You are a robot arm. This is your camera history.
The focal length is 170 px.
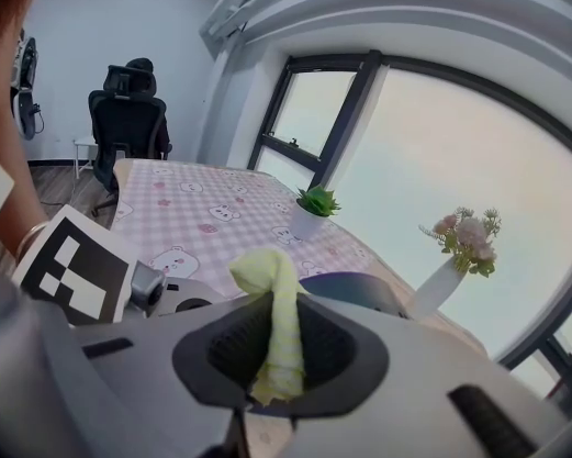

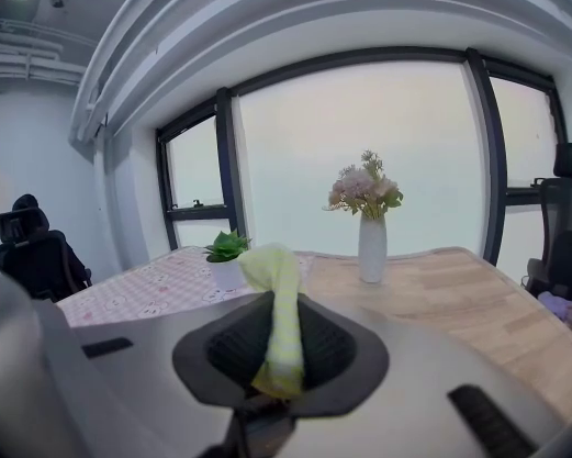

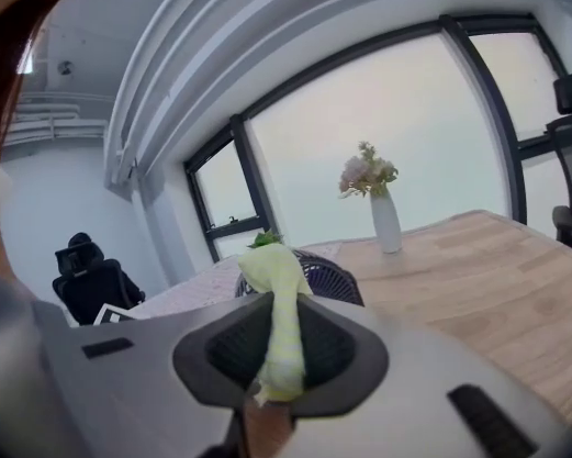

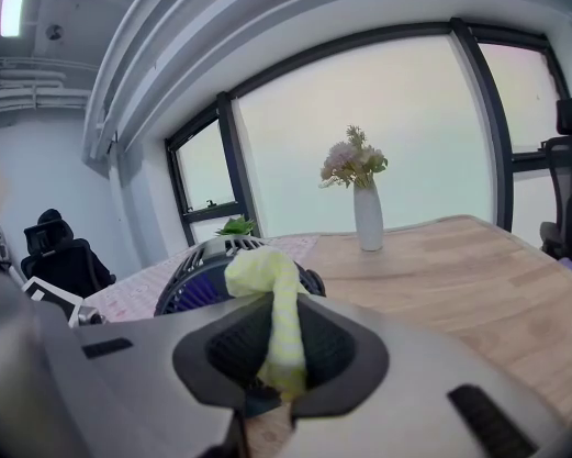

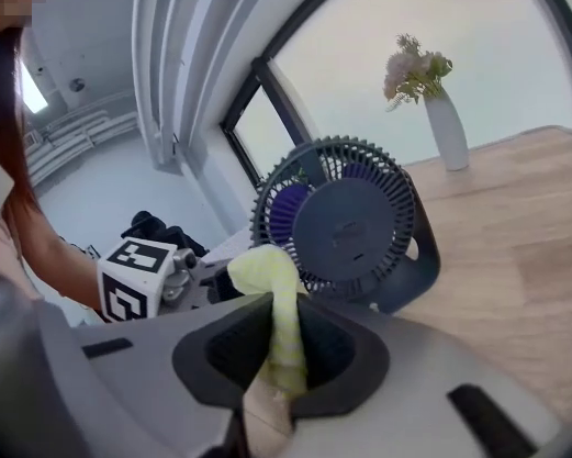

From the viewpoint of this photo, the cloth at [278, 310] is 100mm away.
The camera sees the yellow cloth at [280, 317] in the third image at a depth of 102mm.
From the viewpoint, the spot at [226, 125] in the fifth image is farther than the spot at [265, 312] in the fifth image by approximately 1517mm.
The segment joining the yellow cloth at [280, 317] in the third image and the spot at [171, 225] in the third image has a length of 1988mm.
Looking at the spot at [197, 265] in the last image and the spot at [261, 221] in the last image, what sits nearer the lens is the spot at [261, 221] in the last image.
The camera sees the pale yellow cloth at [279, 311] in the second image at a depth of 103mm.
